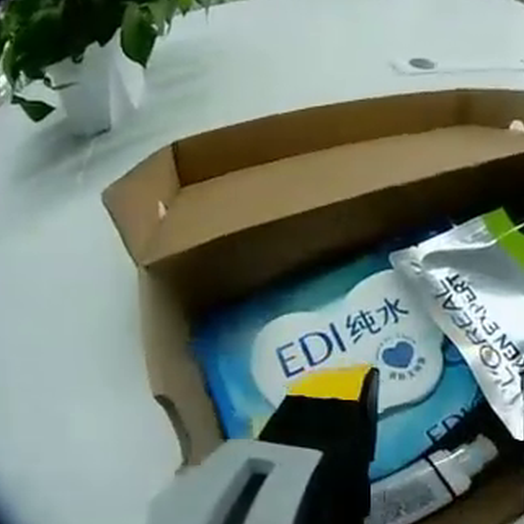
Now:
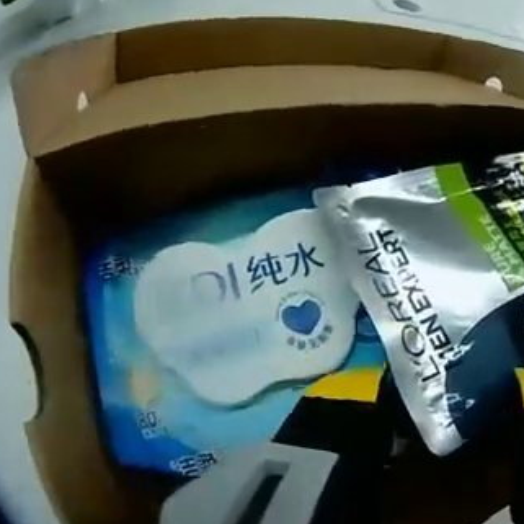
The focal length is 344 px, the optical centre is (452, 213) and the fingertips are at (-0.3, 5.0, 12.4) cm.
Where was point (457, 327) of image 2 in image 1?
[523, 340]
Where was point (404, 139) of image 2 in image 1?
[452, 198]
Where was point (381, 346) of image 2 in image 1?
[466, 367]
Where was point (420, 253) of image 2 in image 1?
[484, 288]
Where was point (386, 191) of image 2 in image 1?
[447, 245]
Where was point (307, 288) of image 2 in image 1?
[399, 332]
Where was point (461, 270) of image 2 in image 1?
[518, 295]
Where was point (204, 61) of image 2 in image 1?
[258, 157]
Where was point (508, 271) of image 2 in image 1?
out of view
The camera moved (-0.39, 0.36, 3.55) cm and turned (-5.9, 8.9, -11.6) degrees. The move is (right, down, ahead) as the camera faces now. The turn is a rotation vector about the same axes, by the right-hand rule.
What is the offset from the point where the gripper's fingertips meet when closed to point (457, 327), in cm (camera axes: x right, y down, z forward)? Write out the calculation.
Match in image 1: (523, 340)
Lens distortion: too large to triangulate
Estimated depth ≈ 12.9 cm
Right of the camera = (x - centre x) · depth / focal length = (457 - 452) · 12.9 / 344 = 0.2 cm
Down from the camera = (y - centre y) · depth / focal length = (327 - 213) · 12.9 / 344 = 4.3 cm
Offset = (right, down, depth) - fingertips = (0.2, 4.3, 12.9) - (-0.3, 5.0, 12.4) = (0.5, -0.7, 0.5) cm
Would closing now pinch that exact spot? yes
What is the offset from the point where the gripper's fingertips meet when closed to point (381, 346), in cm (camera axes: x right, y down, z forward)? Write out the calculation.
Match in image 1: (466, 367)
Lens distortion: too large to triangulate
Estimated depth ≈ 13.2 cm
Right of the camera ≈ -2.9 cm
Down from the camera ≈ 5.5 cm
Offset = (right, down, depth) - fingertips = (-2.9, 5.5, 13.2) - (-0.3, 5.0, 12.4) = (-2.6, 0.5, 0.8) cm
Would closing now pinch that exact spot? maybe
